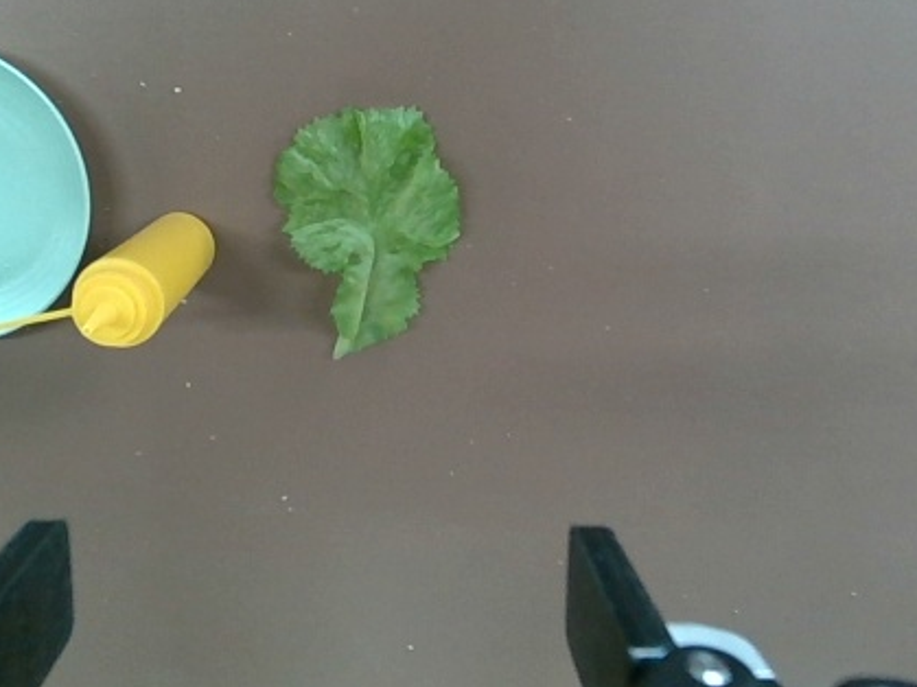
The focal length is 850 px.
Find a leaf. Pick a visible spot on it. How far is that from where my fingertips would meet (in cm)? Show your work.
Where the fingertips would meet: at (328, 546), depth ≈ 16.4 cm
Leaf: at (366, 191), depth ≈ 54.6 cm
Forward = object depth − fingertip depth = 54.6 − 16.4 = 38.2 cm
Right of the fingertips ≈ -0.1 cm
Down from the fingertips ≈ -9.0 cm
Distance = √(forward² + right² + down²) = √(38.2² + (-0.1)² + (-9.0)²) = 39.2 cm
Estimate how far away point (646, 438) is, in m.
0.59
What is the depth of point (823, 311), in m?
0.57
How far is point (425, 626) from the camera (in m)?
0.62
